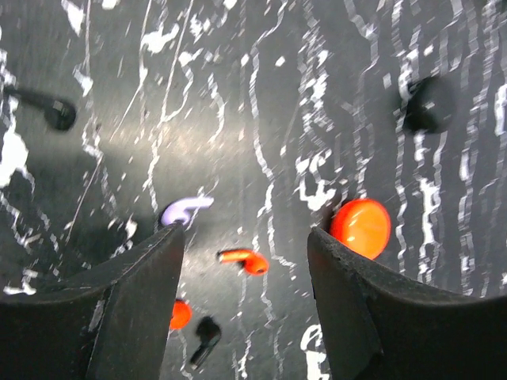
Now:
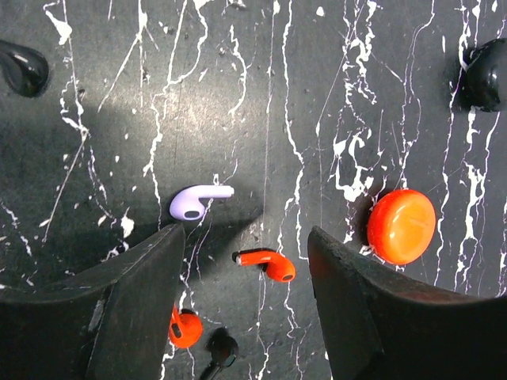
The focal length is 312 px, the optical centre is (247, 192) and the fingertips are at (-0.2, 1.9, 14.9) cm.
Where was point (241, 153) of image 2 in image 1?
[220, 171]
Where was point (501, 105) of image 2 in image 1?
[441, 127]
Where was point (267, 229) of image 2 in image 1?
[244, 232]
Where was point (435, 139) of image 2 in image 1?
[387, 157]
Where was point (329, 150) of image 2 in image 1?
[293, 167]
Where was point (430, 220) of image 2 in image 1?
[385, 226]
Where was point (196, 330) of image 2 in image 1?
[186, 315]
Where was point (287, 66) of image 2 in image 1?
[255, 104]
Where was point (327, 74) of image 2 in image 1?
[288, 108]
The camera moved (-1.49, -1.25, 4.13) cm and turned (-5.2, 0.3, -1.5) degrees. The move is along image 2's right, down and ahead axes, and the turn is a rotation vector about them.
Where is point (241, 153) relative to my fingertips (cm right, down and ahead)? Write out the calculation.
Match in image 1: (220, 171)
Lens distortion: small
With the camera's turn undone = (220, 171) rotated by (5.2, -0.3, 1.5) degrees = (219, 142)
Parallax in x = 219 - 241 = -22 px
Pixels from centre = 219 - 247 = -28 px
Depth = (focal length × move right - pixels from centre × move ahead) / parallax = (312 × (-1.49) - (-28) × 4.13) / (-22) = (-464.88 - (-115.64)) / (-22) = -349.24 / (-22) = 15.9 cm
Right of the camera = (x - centre x) × depth / focal length = (241 - 247) × 15.9 / 312 = -0.3 cm
Down from the camera = (y - centre y) × depth / focal length = (153 - 192) × 15.9 / 312 = -2.0 cm
From the fingertips = (right, down, depth) - fingertips = (-0.3, -2.0, 15.9) - (-0.2, 1.9, 14.9) = (-0.1, -3.9, 1.0) cm
If I closed now, would that point be between the fingertips? no
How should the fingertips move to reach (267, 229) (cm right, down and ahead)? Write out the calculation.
Match in image 1: (244, 232)
Lens distortion: small
With the camera's turn undone = (244, 232) rotated by (5.2, -0.3, 1.5) degrees = (242, 203)
Parallax in y = 203 - 229 = -26 px
Pixels from centre = 203 - 192 = 11 px
Depth = (focal length × move down - pixels from centre × move ahead) / parallax = (312 × (-1.25) - 11 × 4.13) / (-26) = (-390 - 45.43) / (-26) = -435.43 / (-26) = 16.7 cm
Right of the camera = (x - centre x) × depth / focal length = (267 - 247) × 16.7 / 312 = 1.1 cm
Down from the camera = (y - centre y) × depth / focal length = (229 - 192) × 16.7 / 312 = 2.0 cm
From the fingertips = (right, down, depth) - fingertips = (1.1, 2.0, 16.7) - (-0.2, 1.9, 14.9) = (1.3, 0.1, 1.8) cm
If I closed now, would that point be between the fingertips? maybe
